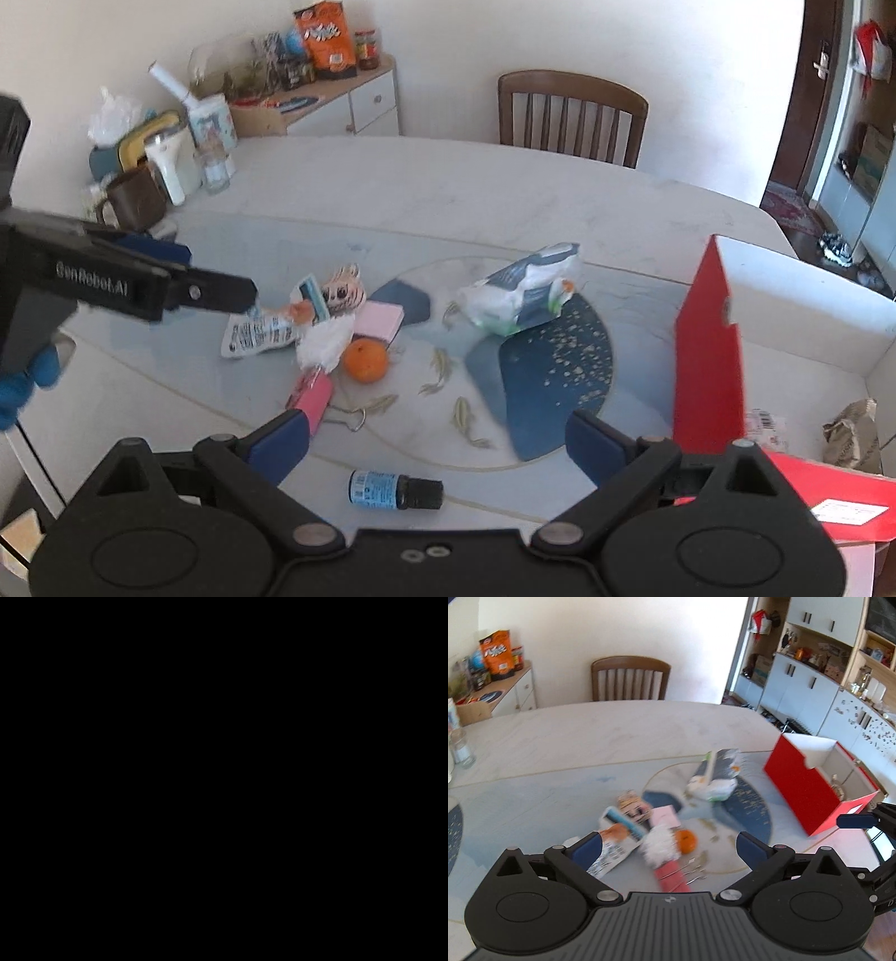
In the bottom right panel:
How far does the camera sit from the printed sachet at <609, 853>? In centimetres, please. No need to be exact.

About 27 centimetres.

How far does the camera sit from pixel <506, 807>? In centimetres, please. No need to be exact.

About 29 centimetres.

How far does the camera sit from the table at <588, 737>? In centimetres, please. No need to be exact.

About 47 centimetres.

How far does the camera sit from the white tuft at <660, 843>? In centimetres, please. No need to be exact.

About 27 centimetres.

